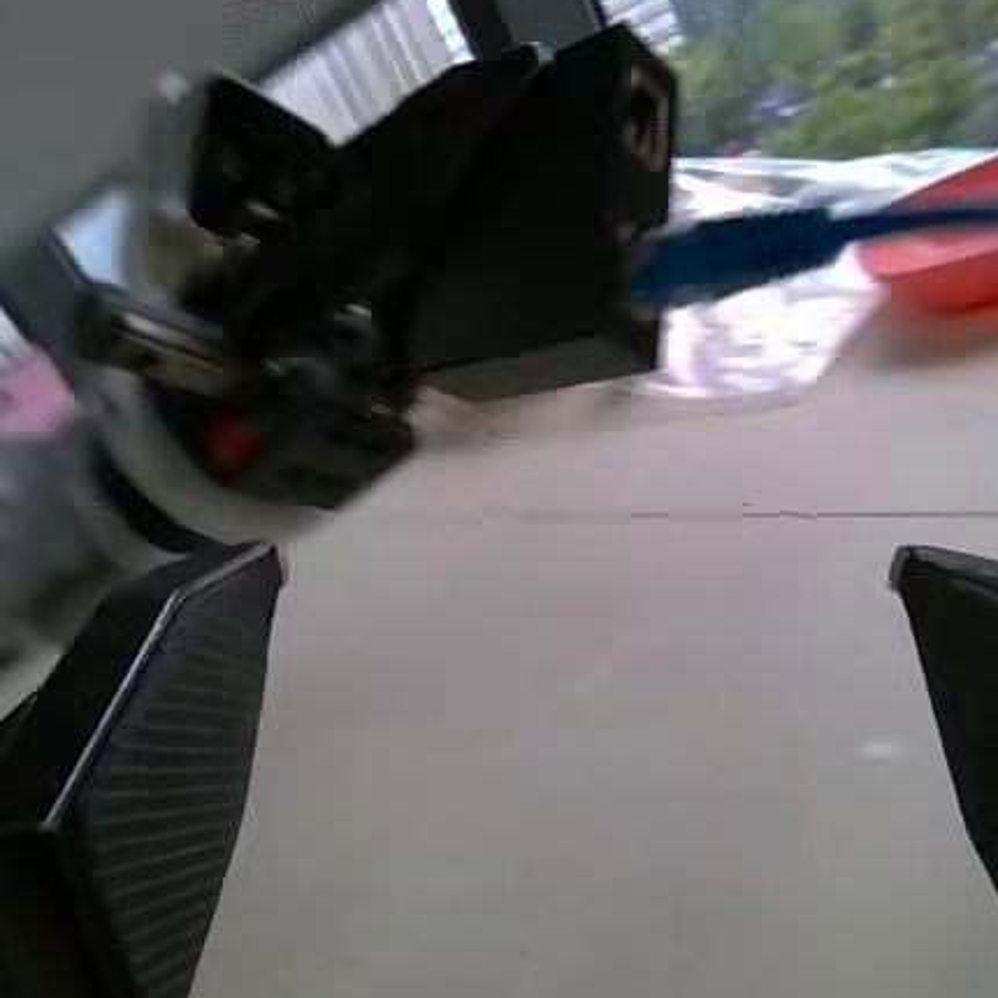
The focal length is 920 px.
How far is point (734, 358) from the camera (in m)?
0.477
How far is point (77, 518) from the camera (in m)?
0.200
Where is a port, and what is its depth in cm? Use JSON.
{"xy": [646, 135], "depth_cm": 14.1}
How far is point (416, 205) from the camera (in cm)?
15.1
